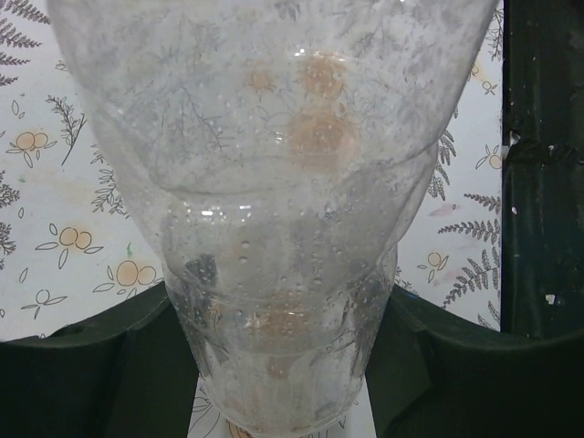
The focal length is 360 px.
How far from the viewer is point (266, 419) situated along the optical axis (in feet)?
0.361

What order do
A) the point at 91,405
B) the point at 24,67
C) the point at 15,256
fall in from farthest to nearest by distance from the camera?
1. the point at 24,67
2. the point at 15,256
3. the point at 91,405

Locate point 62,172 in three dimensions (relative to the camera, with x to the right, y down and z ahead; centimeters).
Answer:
(-12.0, -2.7, 19.1)

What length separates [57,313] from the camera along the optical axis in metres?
0.174

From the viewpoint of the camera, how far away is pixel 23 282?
0.577 feet

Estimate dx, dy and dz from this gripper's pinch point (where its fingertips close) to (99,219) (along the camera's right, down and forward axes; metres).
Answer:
(-0.095, -0.019, 0.037)

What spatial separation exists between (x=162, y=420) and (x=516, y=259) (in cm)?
19.8

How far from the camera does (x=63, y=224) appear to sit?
184 millimetres

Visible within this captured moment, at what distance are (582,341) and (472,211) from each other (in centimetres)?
17.9

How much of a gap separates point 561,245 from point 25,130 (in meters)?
0.310

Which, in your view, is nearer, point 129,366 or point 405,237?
point 129,366

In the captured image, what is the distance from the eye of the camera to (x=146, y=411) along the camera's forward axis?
8.1cm

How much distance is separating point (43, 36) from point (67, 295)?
0.506ft

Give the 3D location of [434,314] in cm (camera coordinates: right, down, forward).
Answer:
(3.7, 2.3, 8.8)

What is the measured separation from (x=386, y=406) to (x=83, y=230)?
0.540ft

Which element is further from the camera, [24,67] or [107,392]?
[24,67]

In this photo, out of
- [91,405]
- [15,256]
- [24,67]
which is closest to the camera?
[91,405]

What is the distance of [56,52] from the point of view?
20.8 centimetres

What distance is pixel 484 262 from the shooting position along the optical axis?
0.195 m

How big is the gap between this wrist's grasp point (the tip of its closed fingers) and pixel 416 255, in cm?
8.5

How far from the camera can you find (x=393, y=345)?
0.309ft

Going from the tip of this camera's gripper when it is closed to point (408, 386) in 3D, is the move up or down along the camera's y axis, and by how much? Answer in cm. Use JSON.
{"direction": "down", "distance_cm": 2.0}

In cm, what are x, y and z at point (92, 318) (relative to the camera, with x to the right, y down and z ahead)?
(-4.5, 2.3, 8.4)

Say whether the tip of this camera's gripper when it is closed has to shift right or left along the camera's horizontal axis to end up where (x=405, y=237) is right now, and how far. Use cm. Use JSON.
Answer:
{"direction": "right", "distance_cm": 6.7}

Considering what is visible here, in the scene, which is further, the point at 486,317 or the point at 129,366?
the point at 486,317

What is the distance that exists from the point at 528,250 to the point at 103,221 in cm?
23.6

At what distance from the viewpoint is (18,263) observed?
17.8cm
